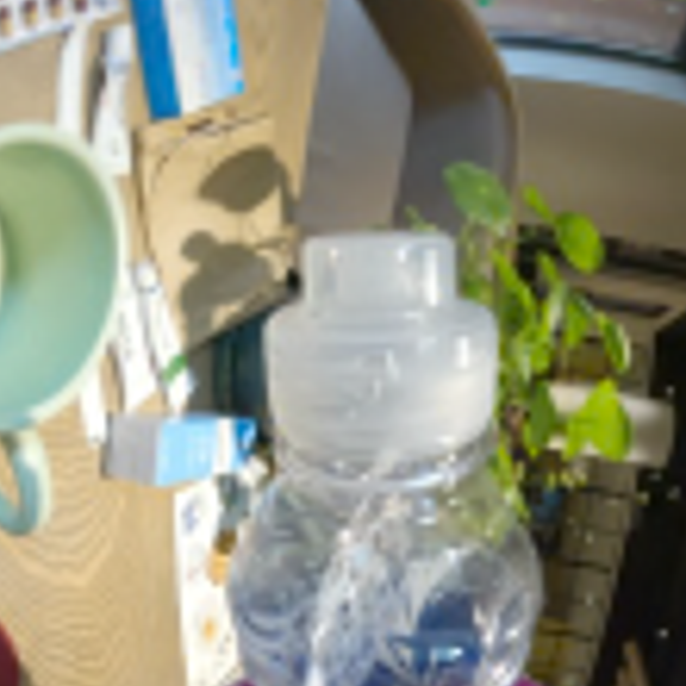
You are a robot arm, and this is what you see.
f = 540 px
<question>Please tell me whether point (670, 314) or point (190, 464) is farther from the camera.</question>
<answer>point (670, 314)</answer>
<question>Please tell me whether point (676, 452) or point (96, 664) is farther from the camera.</question>
<answer>point (676, 452)</answer>
<question>Please tell me whether point (620, 639) or point (77, 152) is farther from the camera.</question>
<answer>point (620, 639)</answer>
<question>Give the 3D distance separating point (77, 152) and point (670, 314).</question>
<answer>It's about 19.6 feet.</answer>
<question>In this picture, how far from the camera is point (620, 626)?</question>
<answer>Estimated at 16.5 feet.</answer>
<question>Please determine how far apart point (676, 452) and point (620, 639) are.</question>
<answer>Somewhere around 8.0 feet.</answer>
